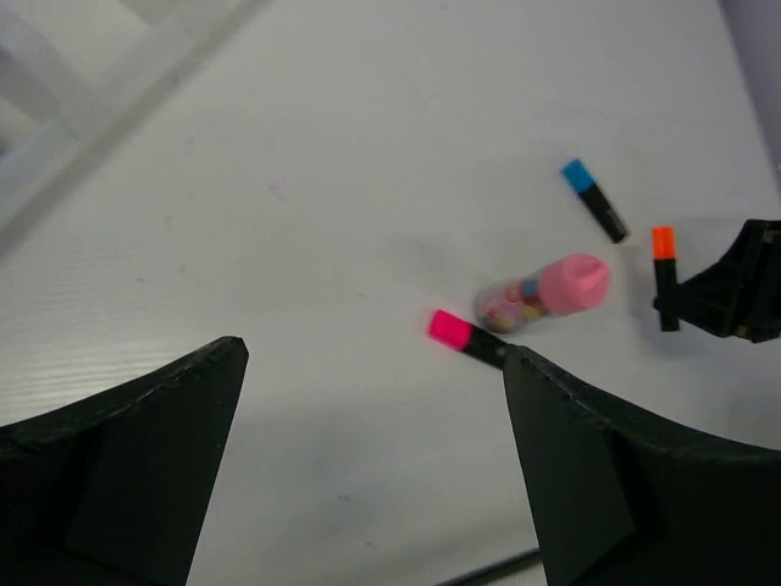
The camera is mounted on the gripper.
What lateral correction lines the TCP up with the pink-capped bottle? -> It comes to 13.1 cm to the right.
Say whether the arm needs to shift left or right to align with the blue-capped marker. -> Easy: right.
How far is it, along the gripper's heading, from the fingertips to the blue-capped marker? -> About 35.1 cm, forward only.
